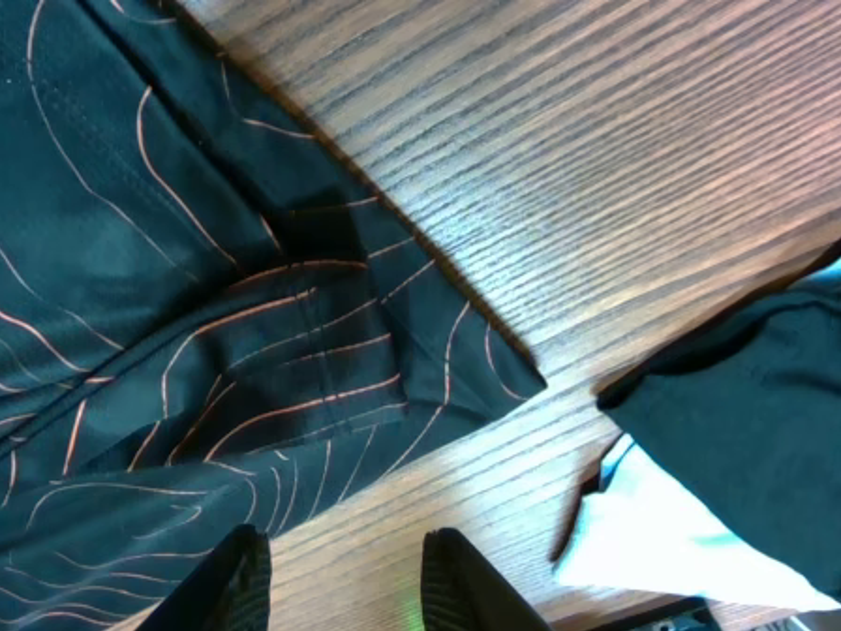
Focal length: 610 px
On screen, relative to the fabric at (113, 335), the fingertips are lower.
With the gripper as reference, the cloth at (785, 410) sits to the right.
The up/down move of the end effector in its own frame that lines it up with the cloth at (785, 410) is 35 millimetres down.
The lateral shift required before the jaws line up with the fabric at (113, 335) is 63 millimetres to the left.
